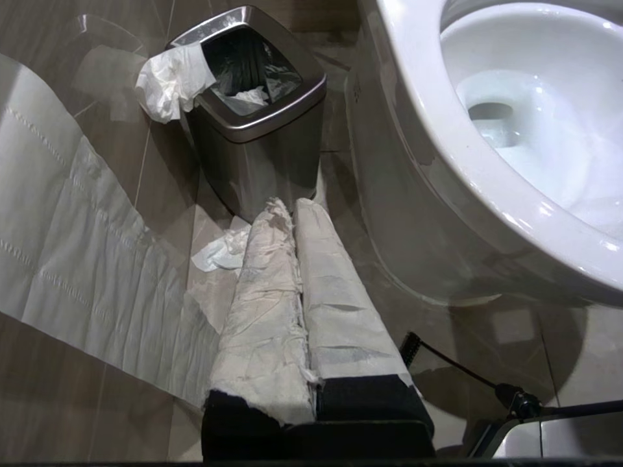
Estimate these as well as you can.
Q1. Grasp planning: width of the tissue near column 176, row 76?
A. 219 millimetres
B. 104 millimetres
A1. B

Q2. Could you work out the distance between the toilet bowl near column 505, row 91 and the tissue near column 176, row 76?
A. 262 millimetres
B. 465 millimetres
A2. B

